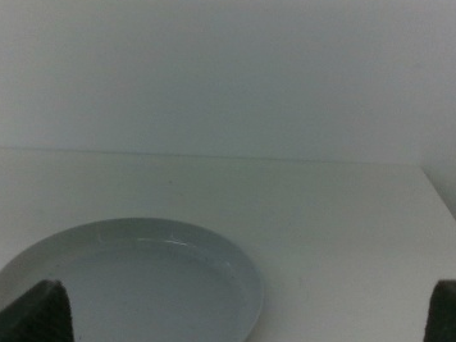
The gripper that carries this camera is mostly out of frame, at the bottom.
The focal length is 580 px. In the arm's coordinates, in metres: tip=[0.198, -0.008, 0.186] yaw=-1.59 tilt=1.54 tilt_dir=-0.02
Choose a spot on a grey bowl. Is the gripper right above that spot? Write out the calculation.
Grey bowl: at (127, 306)
Spot straight below the gripper: below the picture
Offset right in the picture: about -0.067 m
Offset up in the picture: about 0.241 m
Picture right, in the arm's axes = (cos(yaw), sin(yaw)) = (cos(-1.59), sin(-1.59)) = (-0.019, -1.000)
Picture up, in the arm's axes = (-sin(yaw), cos(yaw)) = (1.000, -0.019)
Move = offset right * picture right + offset up * picture up = -0.067 * (-0.019, -1.000) + 0.241 * (1.000, -0.019) = (0.242, 0.062) m
Target = tip + move = (0.198, -0.008) + (0.242, 0.062) = (0.440, 0.054) m
Distance to move = sqrt(0.242^2 + 0.062^2) = 0.250 m
Lined up (within 0.02 m)? 0.250 >= 0.02, so no
